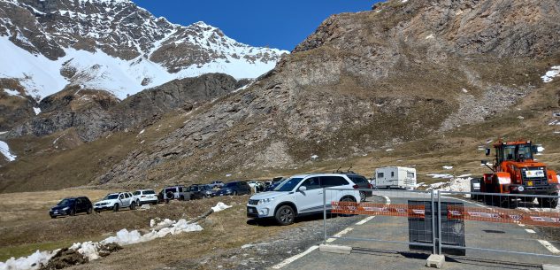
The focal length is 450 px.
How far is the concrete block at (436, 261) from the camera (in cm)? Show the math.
Edges: (426, 261), (445, 261)
Physical span ≈ 39.4 cm
Span in pixels = 445 - 426 = 19 px
Distance from the camera = focal length × physical span / span in pixels = 450 × 39.4 / 19 = 933.2 cm
